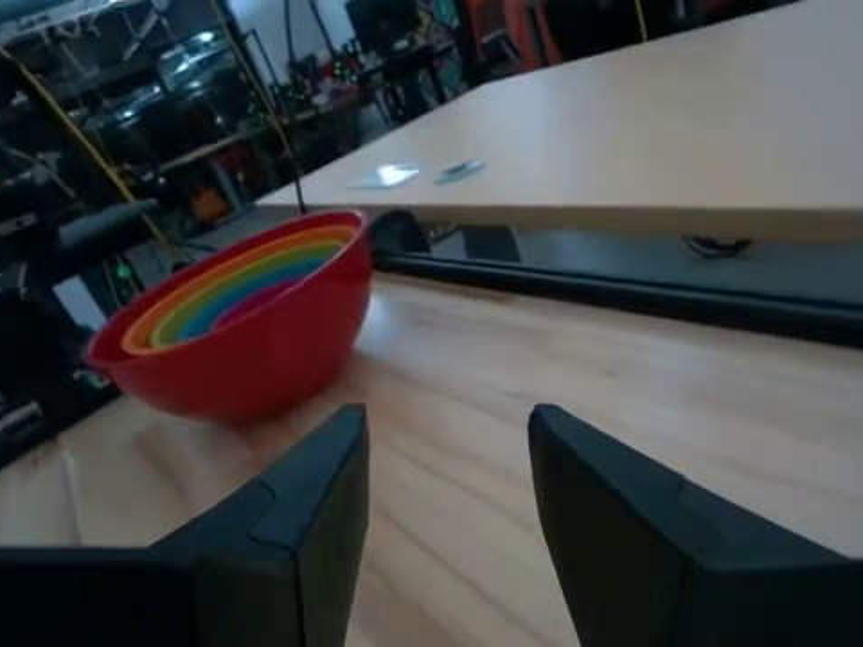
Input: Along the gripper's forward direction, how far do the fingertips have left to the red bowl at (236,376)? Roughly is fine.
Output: 28 cm.
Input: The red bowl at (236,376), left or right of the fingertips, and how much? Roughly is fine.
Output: 12 cm to the left.
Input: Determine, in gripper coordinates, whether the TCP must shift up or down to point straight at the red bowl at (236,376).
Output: Down.
